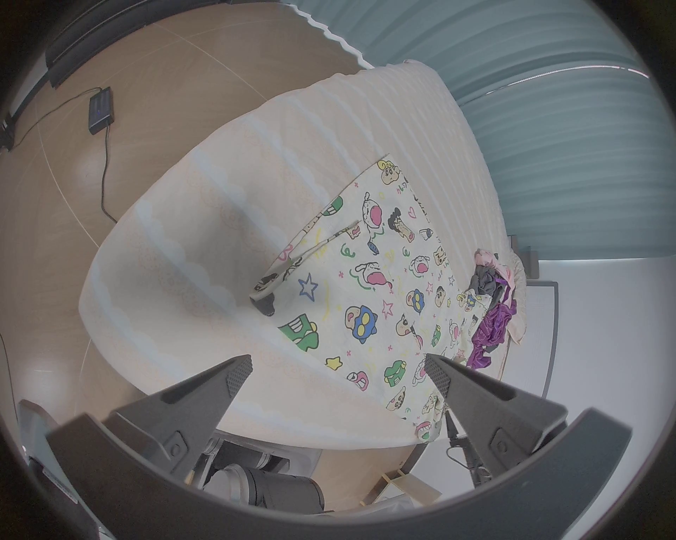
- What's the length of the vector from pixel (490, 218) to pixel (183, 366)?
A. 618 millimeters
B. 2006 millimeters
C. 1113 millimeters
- C
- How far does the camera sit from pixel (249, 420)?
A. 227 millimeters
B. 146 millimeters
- B
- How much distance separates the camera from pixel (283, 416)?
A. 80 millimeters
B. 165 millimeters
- B
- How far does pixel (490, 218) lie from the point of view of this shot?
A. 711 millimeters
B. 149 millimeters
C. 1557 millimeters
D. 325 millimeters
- A
